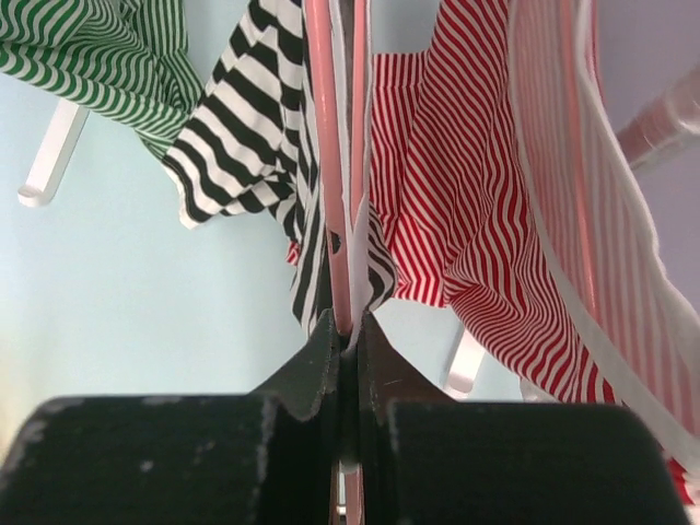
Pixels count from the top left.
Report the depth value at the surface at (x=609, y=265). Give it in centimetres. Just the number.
15.1
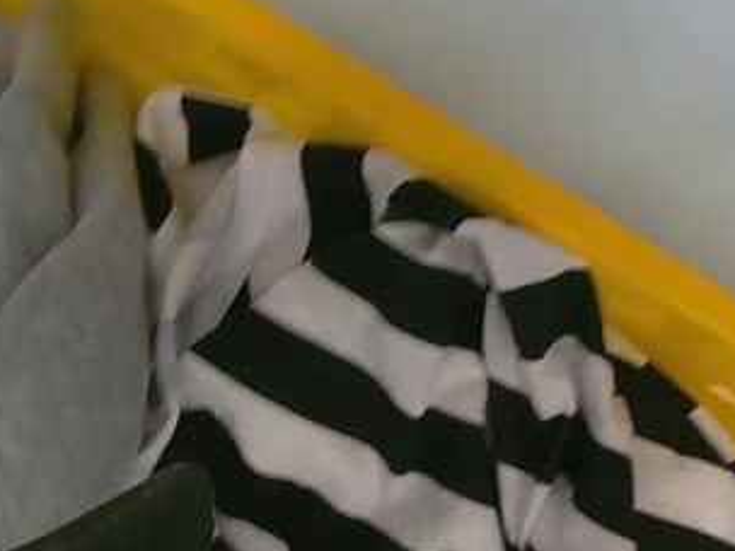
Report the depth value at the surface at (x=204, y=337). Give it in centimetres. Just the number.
25.4
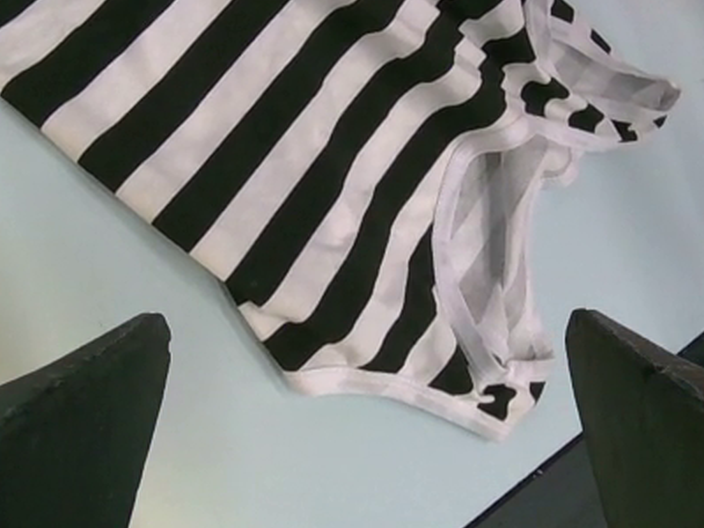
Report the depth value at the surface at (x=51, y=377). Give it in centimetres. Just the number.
10.6
